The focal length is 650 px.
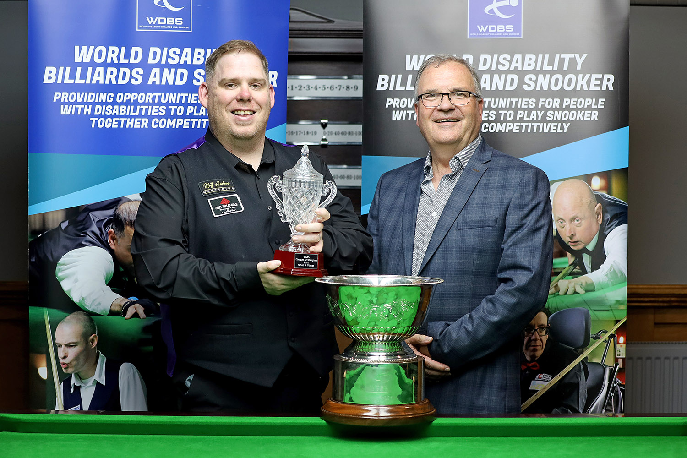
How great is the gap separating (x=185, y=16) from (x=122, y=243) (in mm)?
1154

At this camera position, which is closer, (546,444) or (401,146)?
(546,444)

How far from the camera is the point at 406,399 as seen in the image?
1.61 m

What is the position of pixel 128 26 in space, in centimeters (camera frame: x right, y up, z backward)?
(-104, 98, -313)

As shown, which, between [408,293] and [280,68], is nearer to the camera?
[408,293]

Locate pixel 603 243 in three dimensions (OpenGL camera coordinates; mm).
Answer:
(1258, -70, -3135)

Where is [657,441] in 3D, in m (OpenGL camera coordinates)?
(0.73, -0.49, -1.50)

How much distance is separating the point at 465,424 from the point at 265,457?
1.58ft

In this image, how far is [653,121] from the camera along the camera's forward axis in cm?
396

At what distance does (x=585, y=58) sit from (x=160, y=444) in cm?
266

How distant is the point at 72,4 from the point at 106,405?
76.1 inches

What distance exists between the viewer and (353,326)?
1.66m

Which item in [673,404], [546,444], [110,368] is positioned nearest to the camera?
[546,444]

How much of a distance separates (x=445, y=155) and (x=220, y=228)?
3.44 feet

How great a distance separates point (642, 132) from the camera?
3969mm

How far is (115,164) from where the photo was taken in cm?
316

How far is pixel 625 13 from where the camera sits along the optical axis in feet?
10.2

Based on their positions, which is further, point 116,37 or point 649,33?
point 649,33

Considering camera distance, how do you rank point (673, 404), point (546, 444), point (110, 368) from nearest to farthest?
1. point (546, 444)
2. point (110, 368)
3. point (673, 404)

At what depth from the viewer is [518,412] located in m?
2.61

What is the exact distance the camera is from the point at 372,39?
318cm

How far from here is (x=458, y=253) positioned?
260cm

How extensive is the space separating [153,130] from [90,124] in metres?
0.30
